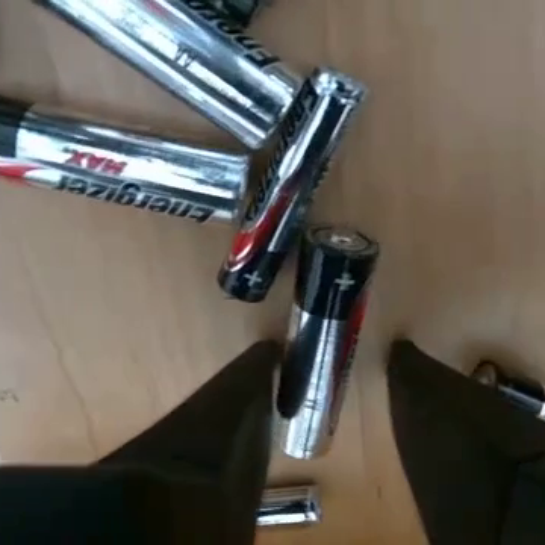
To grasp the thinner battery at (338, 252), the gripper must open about 13 mm.
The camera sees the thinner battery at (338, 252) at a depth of 81 mm.
